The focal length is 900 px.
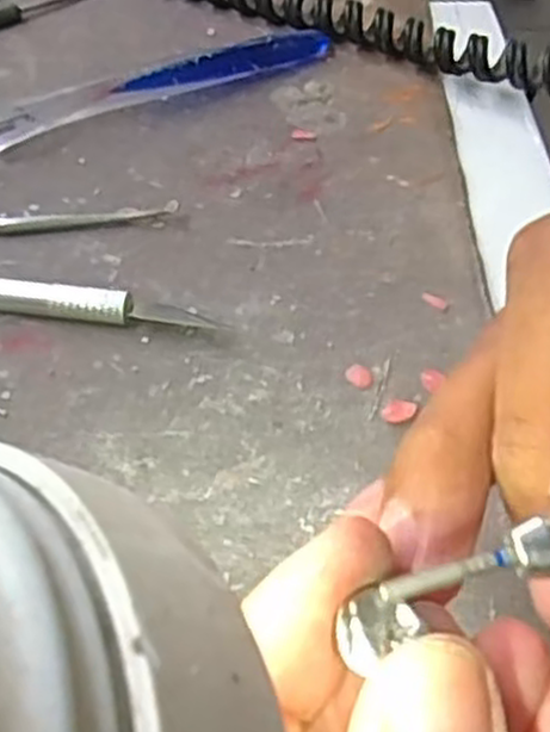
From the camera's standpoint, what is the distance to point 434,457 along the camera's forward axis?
0.128 m

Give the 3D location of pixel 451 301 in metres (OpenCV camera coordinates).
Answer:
(0.043, -0.016, 0.220)

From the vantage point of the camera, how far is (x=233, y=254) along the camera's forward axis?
0.759 feet

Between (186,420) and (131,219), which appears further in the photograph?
(131,219)

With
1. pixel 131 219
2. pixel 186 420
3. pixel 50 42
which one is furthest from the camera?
pixel 50 42

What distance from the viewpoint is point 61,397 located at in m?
0.207

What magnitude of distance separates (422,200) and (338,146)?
0.032 metres

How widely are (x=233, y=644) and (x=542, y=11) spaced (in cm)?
180.3

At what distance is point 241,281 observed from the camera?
0.226m

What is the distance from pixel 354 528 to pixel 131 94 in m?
0.184

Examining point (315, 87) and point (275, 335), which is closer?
point (275, 335)

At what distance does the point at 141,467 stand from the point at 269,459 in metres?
0.027

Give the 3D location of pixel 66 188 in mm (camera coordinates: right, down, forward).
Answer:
(-58, -49, 247)

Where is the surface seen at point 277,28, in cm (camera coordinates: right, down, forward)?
(0.1, -11.3, 29.1)

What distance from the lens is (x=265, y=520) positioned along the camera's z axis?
189mm

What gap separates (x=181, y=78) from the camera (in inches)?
10.31

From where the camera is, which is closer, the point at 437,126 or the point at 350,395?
the point at 350,395

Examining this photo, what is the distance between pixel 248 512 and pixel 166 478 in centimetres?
1.9

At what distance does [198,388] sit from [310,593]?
0.335 feet

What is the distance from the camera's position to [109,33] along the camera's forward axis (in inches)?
11.40

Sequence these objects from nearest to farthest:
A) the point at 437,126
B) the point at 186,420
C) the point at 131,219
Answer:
the point at 186,420 < the point at 131,219 < the point at 437,126

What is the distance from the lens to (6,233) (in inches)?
9.23

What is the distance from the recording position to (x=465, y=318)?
217 millimetres
